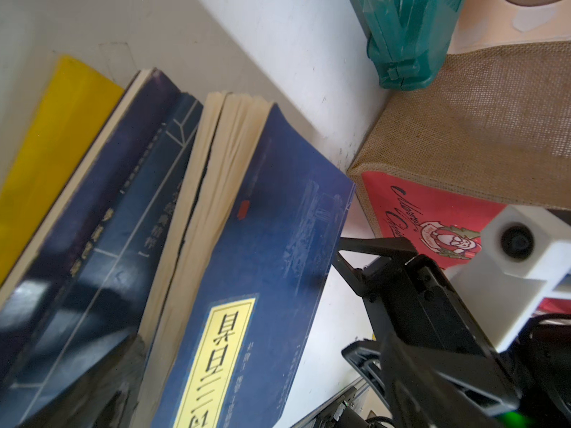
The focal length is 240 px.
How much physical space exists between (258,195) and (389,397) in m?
0.09

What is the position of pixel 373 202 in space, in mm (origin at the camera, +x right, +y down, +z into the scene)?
(121, -14, 345)

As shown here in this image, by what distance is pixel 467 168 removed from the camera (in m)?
0.25

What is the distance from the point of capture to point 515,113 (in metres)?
0.26

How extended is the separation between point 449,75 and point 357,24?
0.463 ft

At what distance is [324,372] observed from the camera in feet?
1.40

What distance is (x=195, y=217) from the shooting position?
0.310 feet

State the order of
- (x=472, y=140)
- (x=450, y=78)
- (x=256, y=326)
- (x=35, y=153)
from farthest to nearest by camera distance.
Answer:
(x=450, y=78) → (x=472, y=140) → (x=256, y=326) → (x=35, y=153)

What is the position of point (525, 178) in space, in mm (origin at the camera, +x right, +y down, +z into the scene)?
(210, -29, 233)

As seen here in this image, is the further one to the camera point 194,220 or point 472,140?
point 472,140

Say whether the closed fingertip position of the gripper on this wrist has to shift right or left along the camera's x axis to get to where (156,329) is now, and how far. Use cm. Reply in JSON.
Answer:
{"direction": "left", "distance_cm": 4.3}

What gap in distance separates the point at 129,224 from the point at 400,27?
0.25 metres

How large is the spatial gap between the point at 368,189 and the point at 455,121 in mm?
108

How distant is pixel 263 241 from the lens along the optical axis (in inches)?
4.58

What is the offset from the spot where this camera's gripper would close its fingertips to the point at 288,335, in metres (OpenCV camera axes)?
(0.010, 0.027, 0.067)

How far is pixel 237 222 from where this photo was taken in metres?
0.10

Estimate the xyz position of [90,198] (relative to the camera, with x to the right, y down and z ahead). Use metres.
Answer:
(-0.072, -0.005, 0.081)

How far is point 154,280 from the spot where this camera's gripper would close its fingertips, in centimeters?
5.3

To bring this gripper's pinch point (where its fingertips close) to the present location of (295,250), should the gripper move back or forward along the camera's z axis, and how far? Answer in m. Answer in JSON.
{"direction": "forward", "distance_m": 0.046}

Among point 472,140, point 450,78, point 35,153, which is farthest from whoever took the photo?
point 450,78

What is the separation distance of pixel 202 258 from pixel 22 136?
0.271ft

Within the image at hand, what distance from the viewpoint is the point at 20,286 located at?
0.07 m

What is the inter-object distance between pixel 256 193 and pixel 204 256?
0.03 meters

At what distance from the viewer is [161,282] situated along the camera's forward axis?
0.10 metres

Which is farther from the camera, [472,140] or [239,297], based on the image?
[472,140]

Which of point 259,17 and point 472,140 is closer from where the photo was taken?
point 259,17

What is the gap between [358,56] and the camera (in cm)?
24.4
